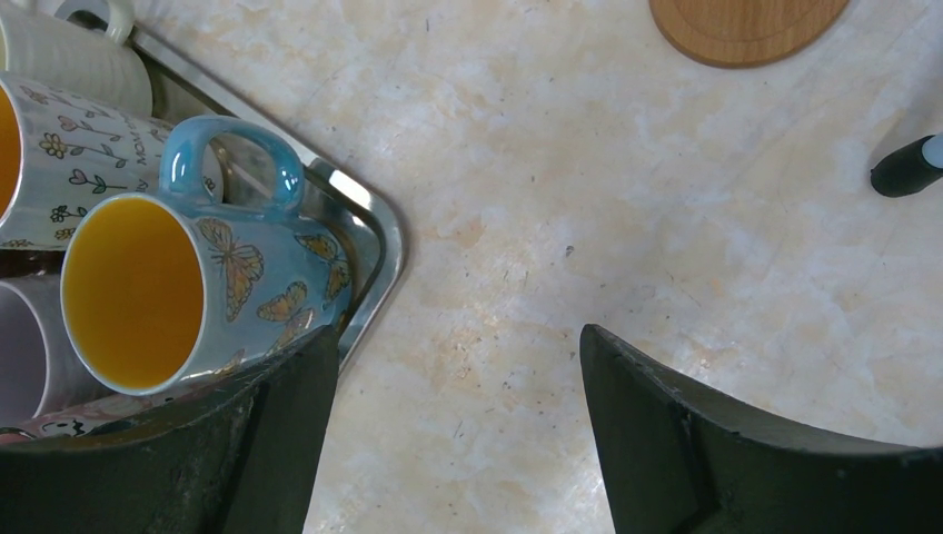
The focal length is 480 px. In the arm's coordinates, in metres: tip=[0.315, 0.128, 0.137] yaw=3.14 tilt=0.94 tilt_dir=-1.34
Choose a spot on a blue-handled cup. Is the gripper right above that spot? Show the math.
Blue-handled cup: at (205, 300)
Where the gripper would land: (527, 314)
Offset right in the image ≈ -0.107 m
Offset up in the image ≈ 0.009 m
Image right, in the arm's axes = (cos(yaw), sin(yaw)) = (cos(3.14), sin(3.14)) = (-1.000, 0.002)
Image up, in the arm's axes = (-sin(yaw), cos(yaw)) = (-0.002, -1.000)
Move = offset right × image right + offset up × image up = -0.107 × (-1.000, 0.002) + 0.009 × (-0.002, -1.000) = (0.107, -0.009) m
Target = tip + move = (0.315, 0.128) + (0.107, -0.009) = (0.422, 0.119) m
Distance to move = √(0.107² + (-0.009)²) = 0.107 m
Lined up (within 0.02 m)? 0.107 ≥ 0.02, so no
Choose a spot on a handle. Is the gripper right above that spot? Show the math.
Handle: at (195, 132)
Where the gripper would land: (527, 314)
Offset right in the image ≈ -0.130 m
Offset up in the image ≈ 0.082 m
Image right, in the arm's axes = (cos(yaw), sin(yaw)) = (cos(3.14), sin(3.14)) = (-1.000, 0.002)
Image up, in the arm's axes = (-sin(yaw), cos(yaw)) = (-0.002, -1.000)
Move = offset right × image right + offset up × image up = -0.130 × (-1.000, 0.002) + 0.082 × (-0.002, -1.000) = (0.130, -0.082) m
Target = tip + move = (0.315, 0.128) + (0.130, -0.082) = (0.445, 0.046) m
Distance to move = √(0.130² + (-0.082)²) = 0.154 m
Lined up (within 0.02 m)? 0.154 ≥ 0.02, so no
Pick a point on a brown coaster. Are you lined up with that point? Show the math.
Brown coaster: at (735, 33)
Where the gripper would land: (527, 314)
Offset right in the image ≈ 0.104 m
Offset up in the image ≈ 0.137 m
Image right, in the arm's axes = (cos(yaw), sin(yaw)) = (cos(3.14), sin(3.14)) = (-1.000, 0.002)
Image up, in the arm's axes = (-sin(yaw), cos(yaw)) = (-0.002, -1.000)
Move = offset right × image right + offset up × image up = 0.104 × (-1.000, 0.002) + 0.137 × (-0.002, -1.000) = (-0.104, -0.137) m
Target = tip + move = (0.315, 0.128) + (-0.104, -0.137) = (0.211, -0.009) m
Distance to move = √((-0.104)² + (-0.137)²) = 0.172 m
Lined up (within 0.02 m)? 0.172 ≥ 0.02, so no
